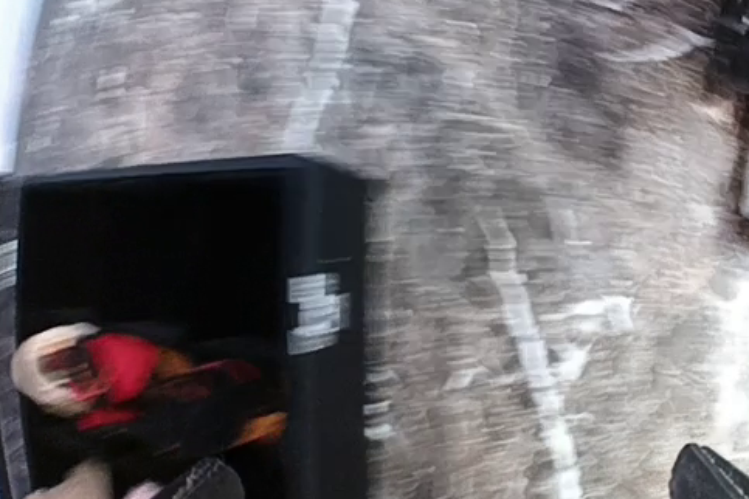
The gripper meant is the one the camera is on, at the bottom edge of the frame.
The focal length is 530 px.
(1) Robot, how far forward along the tool axis is the black box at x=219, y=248 from your fingertips?
1. 80 millimeters
2. 367 millimeters
3. 172 millimeters
Solution: 3
(2) Which way is the black box from the gripper, left or right?
1. left
2. right
Solution: 1
